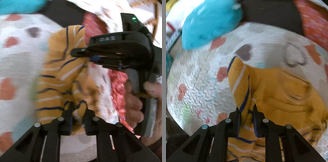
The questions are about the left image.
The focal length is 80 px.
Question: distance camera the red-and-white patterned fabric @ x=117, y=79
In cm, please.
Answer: Somewhere near 66.8 cm.

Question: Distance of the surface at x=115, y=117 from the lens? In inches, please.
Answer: 20.7 in.

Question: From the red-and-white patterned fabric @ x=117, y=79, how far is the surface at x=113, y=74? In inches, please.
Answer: Straight line: 2.8 in.

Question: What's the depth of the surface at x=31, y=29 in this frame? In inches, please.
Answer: That's 9.0 in.

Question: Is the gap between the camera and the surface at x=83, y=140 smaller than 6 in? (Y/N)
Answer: N

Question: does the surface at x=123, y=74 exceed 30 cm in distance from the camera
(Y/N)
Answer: Y

